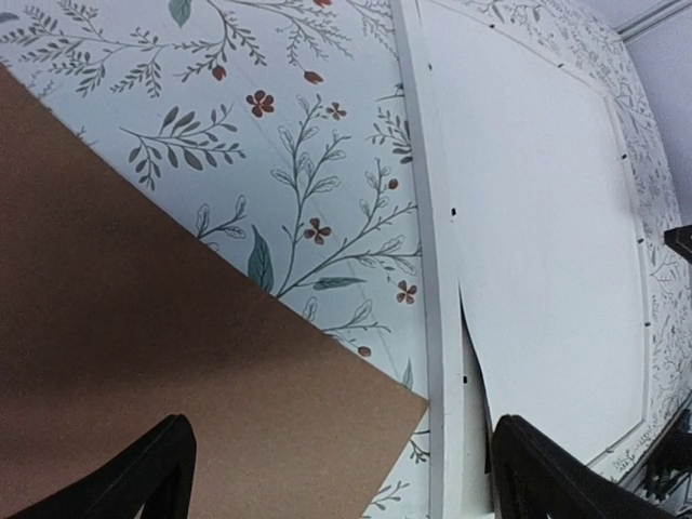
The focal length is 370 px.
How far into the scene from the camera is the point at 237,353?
0.547 feet

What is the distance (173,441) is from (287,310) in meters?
0.101

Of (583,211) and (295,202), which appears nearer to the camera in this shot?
(295,202)

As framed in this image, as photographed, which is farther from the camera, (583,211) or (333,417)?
(583,211)

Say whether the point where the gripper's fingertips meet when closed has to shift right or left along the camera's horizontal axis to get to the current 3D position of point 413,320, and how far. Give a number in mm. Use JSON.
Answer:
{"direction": "right", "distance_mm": 41}

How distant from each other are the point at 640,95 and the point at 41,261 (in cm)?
81.8

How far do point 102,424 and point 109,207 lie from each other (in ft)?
0.340

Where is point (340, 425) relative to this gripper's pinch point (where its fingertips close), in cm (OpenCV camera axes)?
(-0.2, 3.8, 8.7)

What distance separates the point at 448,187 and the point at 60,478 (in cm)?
26.9

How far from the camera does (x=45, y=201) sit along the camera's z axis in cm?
13.9

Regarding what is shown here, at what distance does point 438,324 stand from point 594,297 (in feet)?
0.649

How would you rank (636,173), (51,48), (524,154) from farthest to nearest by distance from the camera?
(636,173), (524,154), (51,48)

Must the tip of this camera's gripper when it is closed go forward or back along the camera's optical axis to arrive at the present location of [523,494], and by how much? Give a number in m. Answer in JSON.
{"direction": "back", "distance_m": 0.019}

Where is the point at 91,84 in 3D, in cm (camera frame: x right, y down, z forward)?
(-13.6, -9.2, 15.3)

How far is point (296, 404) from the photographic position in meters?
0.173

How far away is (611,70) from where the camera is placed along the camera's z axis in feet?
1.397

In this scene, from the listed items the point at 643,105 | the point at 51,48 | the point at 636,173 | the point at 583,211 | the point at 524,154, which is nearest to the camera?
the point at 51,48

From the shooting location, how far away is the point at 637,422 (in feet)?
1.002

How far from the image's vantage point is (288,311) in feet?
0.587

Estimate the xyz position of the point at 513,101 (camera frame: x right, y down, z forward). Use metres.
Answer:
(0.149, -0.134, 0.281)

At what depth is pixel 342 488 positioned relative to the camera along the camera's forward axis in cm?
17.4

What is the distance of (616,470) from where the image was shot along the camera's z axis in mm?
292

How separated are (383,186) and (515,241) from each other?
0.114 metres

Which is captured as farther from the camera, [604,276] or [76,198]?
[604,276]

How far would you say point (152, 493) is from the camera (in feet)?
0.236

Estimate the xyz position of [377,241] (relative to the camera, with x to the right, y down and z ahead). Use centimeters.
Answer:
(2.0, -0.7, 20.6)

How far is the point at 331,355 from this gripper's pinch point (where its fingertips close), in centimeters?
9.1
